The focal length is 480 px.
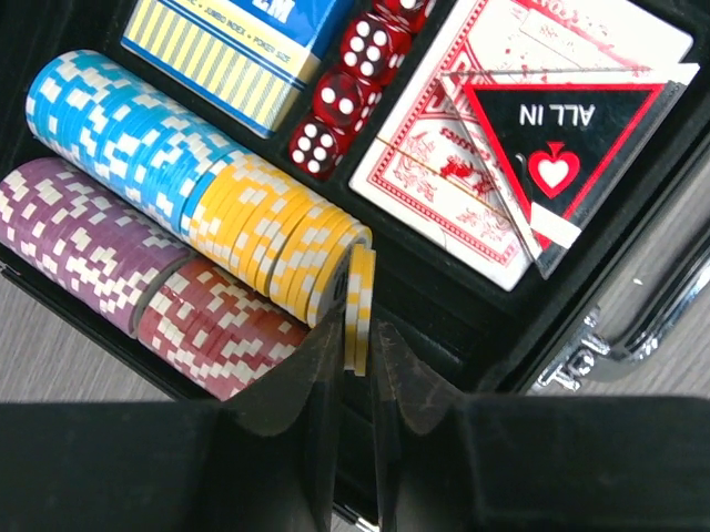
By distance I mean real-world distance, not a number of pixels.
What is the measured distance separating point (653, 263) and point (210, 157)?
6.22 inches

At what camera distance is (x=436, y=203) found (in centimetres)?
15.7

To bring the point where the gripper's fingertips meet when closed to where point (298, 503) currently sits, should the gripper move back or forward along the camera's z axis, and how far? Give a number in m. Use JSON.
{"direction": "back", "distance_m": 0.084}

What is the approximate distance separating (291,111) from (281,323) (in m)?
0.073

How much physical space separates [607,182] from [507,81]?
4.2 cm

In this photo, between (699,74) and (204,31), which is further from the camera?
(204,31)

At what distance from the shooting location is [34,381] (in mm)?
242

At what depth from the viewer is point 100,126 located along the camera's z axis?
0.156 metres

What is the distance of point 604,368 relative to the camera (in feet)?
0.579

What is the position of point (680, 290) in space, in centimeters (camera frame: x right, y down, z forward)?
(11.1, 0.9, 16.1)

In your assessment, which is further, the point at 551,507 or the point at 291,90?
the point at 291,90

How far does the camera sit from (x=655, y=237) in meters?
0.168

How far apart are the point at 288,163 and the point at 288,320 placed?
2.18 inches

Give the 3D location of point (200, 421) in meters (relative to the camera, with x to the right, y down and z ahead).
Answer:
(-0.012, 0.012, 0.036)

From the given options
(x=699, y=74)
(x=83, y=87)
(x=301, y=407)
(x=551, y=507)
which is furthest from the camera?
(x=83, y=87)

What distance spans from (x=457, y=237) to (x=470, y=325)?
38 mm

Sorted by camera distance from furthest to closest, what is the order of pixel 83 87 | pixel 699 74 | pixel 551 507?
1. pixel 83 87
2. pixel 699 74
3. pixel 551 507

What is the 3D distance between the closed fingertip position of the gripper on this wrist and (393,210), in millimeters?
42

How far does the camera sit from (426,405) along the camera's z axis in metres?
0.078

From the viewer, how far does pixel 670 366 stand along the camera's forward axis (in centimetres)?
17.3

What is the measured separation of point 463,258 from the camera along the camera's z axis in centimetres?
15.9

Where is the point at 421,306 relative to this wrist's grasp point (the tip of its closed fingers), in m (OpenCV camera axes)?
(0.026, -0.003, 0.032)

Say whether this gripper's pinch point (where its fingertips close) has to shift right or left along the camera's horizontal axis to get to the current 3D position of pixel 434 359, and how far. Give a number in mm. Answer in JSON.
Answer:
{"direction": "right", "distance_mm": 31}

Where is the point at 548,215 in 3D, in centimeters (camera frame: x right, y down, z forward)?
(5.8, -1.5, 14.3)

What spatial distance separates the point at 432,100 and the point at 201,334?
108 millimetres

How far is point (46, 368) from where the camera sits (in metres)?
0.239
